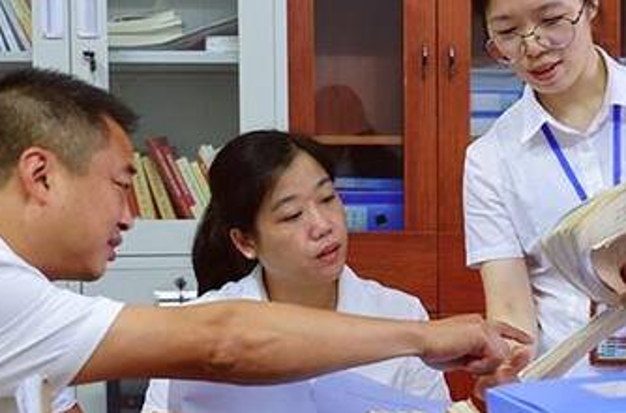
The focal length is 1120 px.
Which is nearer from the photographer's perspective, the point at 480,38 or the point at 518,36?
the point at 518,36

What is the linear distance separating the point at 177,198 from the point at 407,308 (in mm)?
869

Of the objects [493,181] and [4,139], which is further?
[493,181]

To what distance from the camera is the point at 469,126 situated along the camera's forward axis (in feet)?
8.54

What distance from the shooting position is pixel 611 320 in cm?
122

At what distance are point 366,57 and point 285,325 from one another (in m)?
1.55

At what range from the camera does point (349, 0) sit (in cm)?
264

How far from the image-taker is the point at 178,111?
270 centimetres

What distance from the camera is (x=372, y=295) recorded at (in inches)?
75.2

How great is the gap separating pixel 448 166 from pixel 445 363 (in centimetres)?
138

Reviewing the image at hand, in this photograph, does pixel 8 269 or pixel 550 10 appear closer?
pixel 8 269

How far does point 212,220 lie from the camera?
198cm

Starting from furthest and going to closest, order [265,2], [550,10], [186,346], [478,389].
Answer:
1. [265,2]
2. [550,10]
3. [478,389]
4. [186,346]

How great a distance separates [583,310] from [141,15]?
1.44m

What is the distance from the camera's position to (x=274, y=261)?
71.8 inches

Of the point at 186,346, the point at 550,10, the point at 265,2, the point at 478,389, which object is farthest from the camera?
the point at 265,2

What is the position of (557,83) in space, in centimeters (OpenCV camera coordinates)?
(37, -18, 168)

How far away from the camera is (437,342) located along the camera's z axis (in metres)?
1.21

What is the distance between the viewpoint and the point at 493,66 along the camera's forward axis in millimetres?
2636

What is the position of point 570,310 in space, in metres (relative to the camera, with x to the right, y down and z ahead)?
(0.38, 0.15, 1.65)

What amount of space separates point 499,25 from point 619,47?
3.67 feet

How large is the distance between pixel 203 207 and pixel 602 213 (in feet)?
5.42

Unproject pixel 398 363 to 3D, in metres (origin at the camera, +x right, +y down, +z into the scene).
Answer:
(0.14, 0.26, 1.86)
